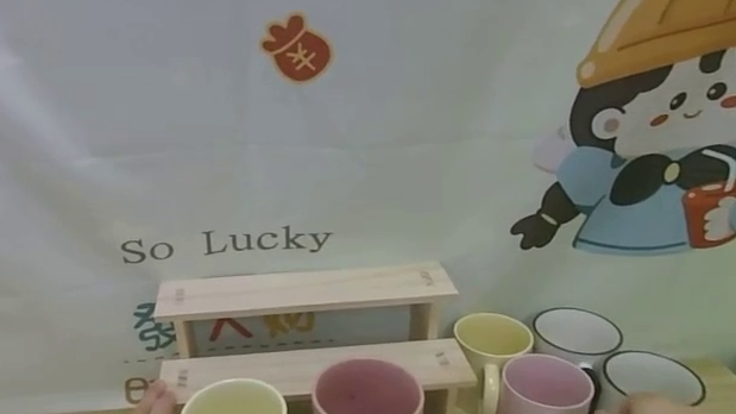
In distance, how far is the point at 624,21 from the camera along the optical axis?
54.9cm

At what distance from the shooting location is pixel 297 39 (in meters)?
0.515

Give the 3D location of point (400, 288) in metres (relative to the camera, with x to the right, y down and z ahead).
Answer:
(0.031, 0.092, 0.627)

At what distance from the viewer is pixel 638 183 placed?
0.650m

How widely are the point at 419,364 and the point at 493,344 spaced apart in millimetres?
97

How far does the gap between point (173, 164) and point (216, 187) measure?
0.048 meters

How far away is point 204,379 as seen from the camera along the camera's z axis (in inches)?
22.44

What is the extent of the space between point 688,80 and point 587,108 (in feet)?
0.298

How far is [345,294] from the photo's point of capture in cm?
62.0

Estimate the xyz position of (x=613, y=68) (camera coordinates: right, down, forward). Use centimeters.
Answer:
(20.5, -13.0, 56.8)

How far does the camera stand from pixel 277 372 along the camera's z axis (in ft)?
2.067

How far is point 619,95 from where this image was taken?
58.6 cm

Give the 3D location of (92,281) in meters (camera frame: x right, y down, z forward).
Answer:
(-0.279, 0.085, 0.588)

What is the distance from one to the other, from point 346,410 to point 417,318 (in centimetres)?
20.0

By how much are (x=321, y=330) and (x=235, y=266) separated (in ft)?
0.455

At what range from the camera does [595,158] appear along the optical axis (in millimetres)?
621

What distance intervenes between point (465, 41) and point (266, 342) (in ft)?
1.306

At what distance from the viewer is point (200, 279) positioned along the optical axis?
2.031 feet
